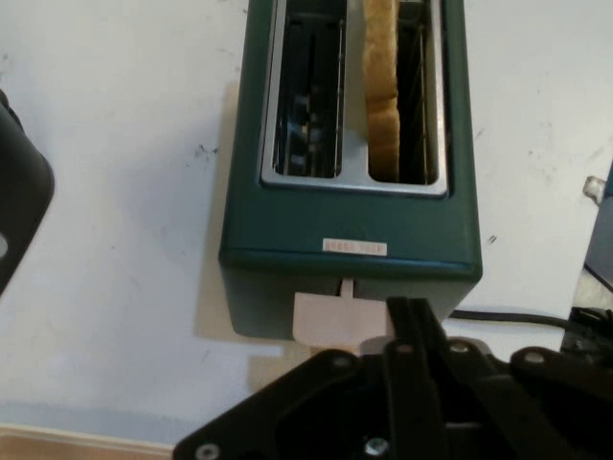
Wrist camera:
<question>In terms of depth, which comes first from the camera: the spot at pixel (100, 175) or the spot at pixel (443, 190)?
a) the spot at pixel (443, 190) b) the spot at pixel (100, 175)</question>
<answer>a</answer>
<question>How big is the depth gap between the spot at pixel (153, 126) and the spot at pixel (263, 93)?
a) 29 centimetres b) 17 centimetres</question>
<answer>b</answer>
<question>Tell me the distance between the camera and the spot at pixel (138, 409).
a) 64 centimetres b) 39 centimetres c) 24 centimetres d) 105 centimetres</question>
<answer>b</answer>
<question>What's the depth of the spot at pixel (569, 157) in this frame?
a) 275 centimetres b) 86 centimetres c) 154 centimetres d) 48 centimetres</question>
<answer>d</answer>
